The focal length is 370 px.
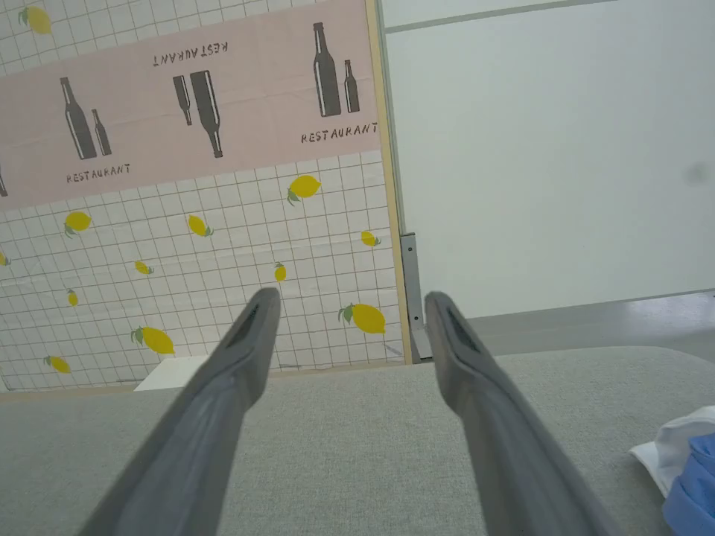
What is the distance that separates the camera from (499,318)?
113.8 centimetres

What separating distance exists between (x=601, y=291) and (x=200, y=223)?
1138mm

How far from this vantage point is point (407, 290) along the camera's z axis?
3.316 feet

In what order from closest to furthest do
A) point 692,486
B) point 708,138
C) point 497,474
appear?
point 497,474
point 692,486
point 708,138

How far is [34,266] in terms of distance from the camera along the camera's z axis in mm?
944

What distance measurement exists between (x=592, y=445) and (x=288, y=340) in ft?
2.595

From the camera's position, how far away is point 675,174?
98.2 centimetres

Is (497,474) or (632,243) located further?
(632,243)

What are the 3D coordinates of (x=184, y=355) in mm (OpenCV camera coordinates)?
(-496, 252, 1020)

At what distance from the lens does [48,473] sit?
13.01 inches

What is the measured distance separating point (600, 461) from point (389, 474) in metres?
0.158

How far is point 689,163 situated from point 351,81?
91.5 centimetres

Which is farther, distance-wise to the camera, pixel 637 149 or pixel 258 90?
pixel 637 149

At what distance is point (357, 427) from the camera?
349 millimetres

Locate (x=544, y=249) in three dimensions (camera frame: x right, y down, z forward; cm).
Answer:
(53.0, -5.4, 105.5)

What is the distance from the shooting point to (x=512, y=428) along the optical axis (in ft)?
0.226

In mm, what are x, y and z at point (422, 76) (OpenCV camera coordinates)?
(164, -483, 919)

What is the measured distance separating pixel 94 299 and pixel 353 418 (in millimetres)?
952

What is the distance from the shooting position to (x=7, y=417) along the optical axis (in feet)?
1.491

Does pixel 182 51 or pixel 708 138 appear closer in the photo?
pixel 182 51

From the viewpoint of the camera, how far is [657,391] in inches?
13.64

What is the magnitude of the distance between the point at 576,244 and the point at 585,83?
418 millimetres

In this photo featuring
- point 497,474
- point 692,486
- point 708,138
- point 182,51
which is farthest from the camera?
point 708,138
